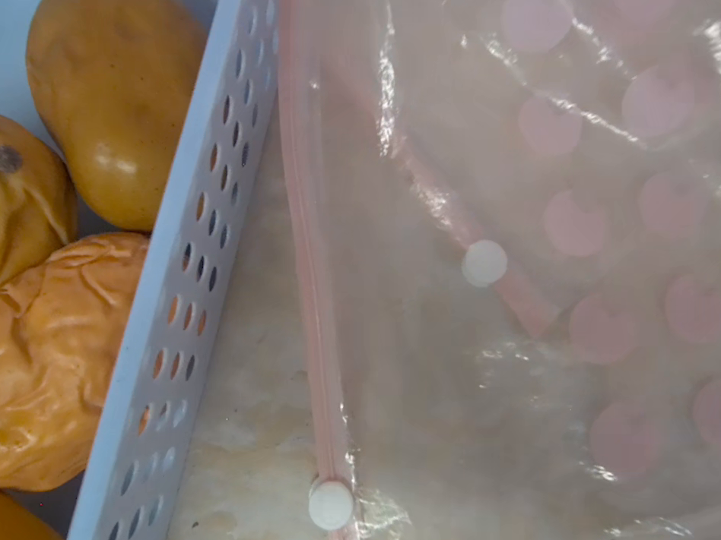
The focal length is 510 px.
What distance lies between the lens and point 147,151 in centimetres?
16.1

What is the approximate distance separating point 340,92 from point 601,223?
117 mm

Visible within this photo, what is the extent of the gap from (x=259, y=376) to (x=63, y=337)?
7.0 centimetres

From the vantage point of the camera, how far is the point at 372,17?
0.734 feet

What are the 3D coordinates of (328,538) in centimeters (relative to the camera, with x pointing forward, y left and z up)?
(18.2, 1.2, -9.1)

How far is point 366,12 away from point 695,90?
0.140 meters

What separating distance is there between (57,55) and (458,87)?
0.146 metres

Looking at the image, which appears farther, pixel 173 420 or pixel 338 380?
pixel 338 380

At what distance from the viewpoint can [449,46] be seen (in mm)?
221

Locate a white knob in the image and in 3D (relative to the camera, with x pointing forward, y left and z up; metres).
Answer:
[331, 502], at (0.184, 0.011, -0.080)

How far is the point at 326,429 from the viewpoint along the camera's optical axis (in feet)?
0.621

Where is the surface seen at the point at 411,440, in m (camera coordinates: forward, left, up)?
(0.188, -0.019, -0.060)

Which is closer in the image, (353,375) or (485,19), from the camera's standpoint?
(353,375)

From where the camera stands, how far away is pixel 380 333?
19.7cm

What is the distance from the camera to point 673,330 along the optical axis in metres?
0.196

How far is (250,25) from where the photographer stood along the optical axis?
0.157 meters

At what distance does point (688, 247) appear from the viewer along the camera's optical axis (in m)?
0.202

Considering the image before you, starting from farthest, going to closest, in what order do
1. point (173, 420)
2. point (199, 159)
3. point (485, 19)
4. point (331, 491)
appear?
1. point (485, 19)
2. point (331, 491)
3. point (173, 420)
4. point (199, 159)
